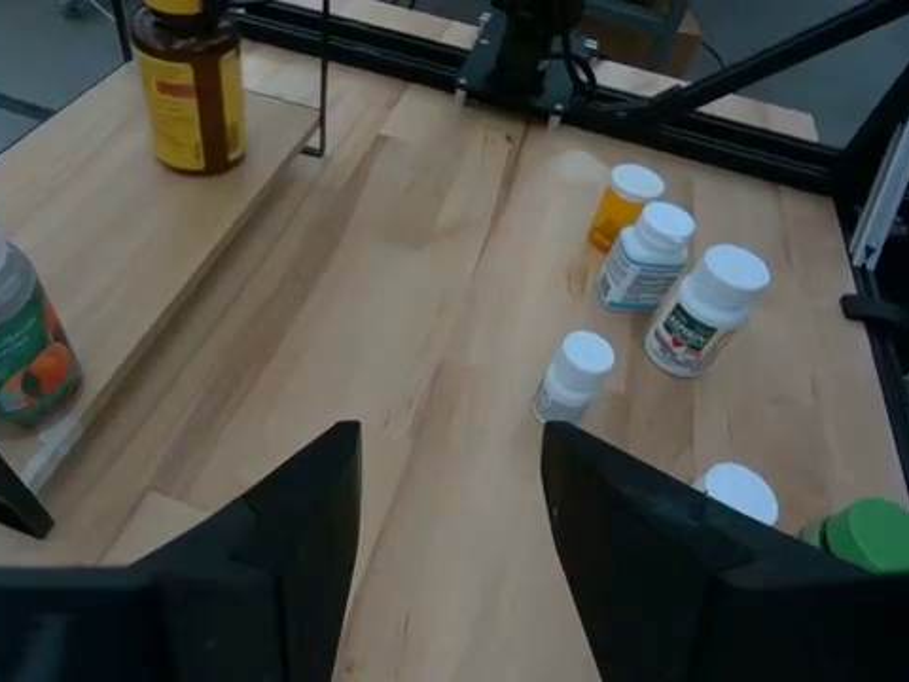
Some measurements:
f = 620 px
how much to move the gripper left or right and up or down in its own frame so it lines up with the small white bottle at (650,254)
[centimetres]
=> right 18 centimetres, then down 4 centimetres
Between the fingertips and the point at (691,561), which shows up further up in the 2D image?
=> the fingertips
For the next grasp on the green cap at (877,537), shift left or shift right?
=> right
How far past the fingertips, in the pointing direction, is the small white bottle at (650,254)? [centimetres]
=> about 36 centimetres
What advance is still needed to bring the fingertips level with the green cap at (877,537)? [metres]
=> about 0.15 metres
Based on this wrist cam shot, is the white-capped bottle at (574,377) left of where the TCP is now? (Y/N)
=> N
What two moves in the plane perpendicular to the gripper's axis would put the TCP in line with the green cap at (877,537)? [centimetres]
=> right 22 centimetres, then down 13 centimetres
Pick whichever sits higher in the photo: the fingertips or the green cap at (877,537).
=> the fingertips
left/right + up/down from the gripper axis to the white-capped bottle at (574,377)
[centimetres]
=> right 10 centimetres, then down 9 centimetres
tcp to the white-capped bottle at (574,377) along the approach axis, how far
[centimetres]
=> about 26 centimetres
